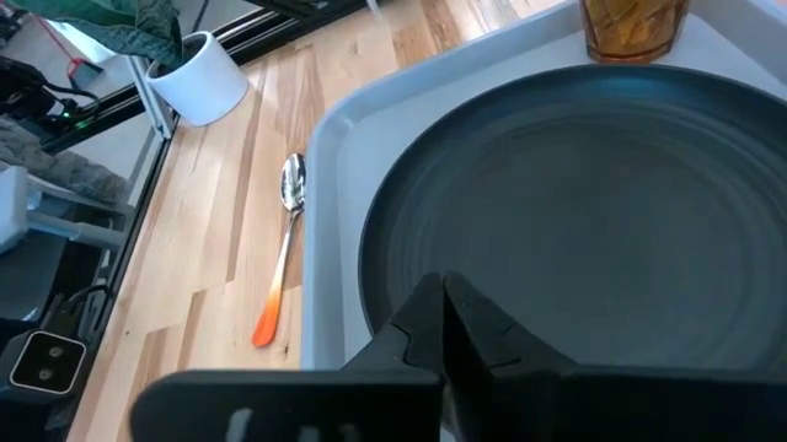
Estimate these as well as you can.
The spoon at <293, 172> appears at a camera distance of 14.5 inches.
The tray at <733, 28> lies roughly 13.1 inches from the fingertips.
The sideways correction needed to align the end effector with the spoon at <293, 172> is 4.2 inches to the left.
